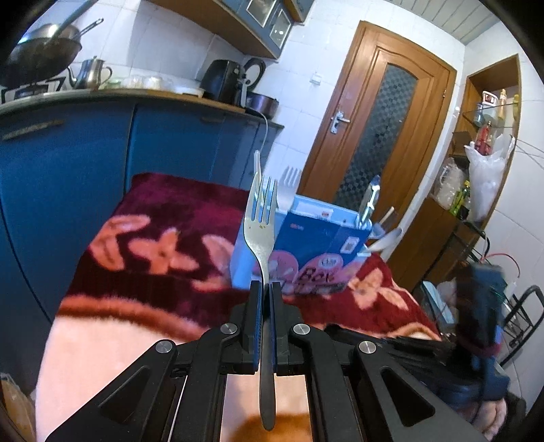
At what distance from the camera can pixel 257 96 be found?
3.902ft

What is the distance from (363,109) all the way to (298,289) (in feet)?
4.81

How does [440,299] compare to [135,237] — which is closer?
[135,237]

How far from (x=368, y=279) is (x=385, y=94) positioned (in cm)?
143.8

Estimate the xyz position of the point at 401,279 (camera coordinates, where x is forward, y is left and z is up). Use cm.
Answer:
(114.8, -87.6, -31.0)

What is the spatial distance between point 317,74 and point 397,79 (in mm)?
615

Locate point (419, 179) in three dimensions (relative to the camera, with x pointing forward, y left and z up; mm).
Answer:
(1232, -1136, 401)

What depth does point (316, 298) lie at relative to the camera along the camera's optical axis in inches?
11.08

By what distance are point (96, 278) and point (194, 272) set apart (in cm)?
13.5

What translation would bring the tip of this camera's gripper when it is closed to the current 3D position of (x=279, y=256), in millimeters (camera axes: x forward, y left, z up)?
(104, -14, 8)

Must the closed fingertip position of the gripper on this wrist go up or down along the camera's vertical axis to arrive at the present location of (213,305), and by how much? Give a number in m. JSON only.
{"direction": "down", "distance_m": 0.045}

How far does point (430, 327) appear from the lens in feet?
0.93

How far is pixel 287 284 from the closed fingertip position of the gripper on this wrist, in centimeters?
13.8

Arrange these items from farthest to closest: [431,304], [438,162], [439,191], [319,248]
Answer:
1. [438,162]
2. [439,191]
3. [431,304]
4. [319,248]

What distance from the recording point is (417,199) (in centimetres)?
127.8

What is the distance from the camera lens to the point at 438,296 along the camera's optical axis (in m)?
0.51

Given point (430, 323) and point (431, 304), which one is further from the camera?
point (431, 304)

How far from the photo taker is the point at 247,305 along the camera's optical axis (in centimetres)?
9.6

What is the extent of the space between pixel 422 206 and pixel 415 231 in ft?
0.63

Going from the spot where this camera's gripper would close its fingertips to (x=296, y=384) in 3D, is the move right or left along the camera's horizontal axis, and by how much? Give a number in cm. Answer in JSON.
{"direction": "right", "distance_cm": 2.9}

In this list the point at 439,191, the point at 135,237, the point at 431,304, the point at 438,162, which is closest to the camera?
the point at 135,237

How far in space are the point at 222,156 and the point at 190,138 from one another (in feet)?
0.94

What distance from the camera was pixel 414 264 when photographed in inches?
42.11

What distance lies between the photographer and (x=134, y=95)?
0.35 metres

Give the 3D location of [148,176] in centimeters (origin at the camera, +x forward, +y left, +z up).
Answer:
(42.3, 27.8, 13.0)

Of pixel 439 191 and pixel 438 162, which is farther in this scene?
pixel 438 162

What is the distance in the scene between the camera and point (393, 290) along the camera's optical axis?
357 mm
